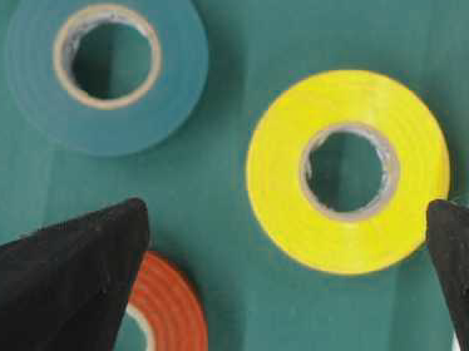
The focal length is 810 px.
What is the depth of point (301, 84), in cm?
28.5
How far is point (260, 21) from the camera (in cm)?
29.9
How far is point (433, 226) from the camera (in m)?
0.147
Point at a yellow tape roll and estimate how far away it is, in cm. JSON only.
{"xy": [356, 242], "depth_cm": 28.8}
